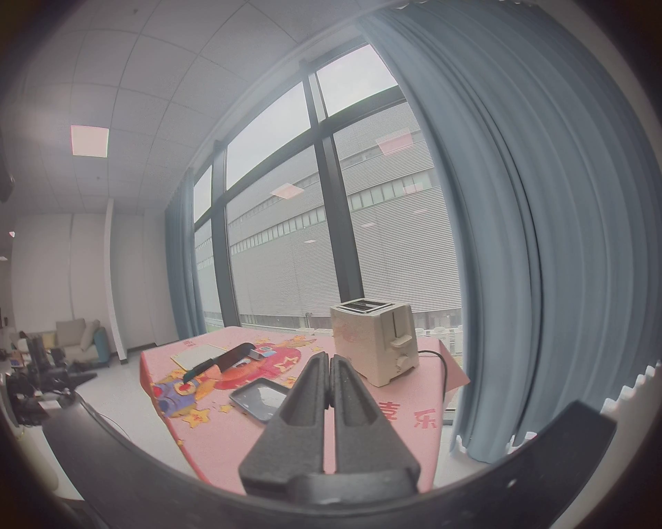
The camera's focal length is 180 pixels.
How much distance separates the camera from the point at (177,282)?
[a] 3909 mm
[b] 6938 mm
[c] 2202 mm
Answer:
c
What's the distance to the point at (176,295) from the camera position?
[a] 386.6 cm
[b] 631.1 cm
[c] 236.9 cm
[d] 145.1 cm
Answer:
c
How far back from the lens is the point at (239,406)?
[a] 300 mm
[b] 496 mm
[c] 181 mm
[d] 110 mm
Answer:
a
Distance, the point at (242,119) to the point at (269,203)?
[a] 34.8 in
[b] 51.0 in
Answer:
b
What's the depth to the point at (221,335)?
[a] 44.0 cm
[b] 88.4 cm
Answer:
b
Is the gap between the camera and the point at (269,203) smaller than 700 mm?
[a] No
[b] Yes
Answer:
a
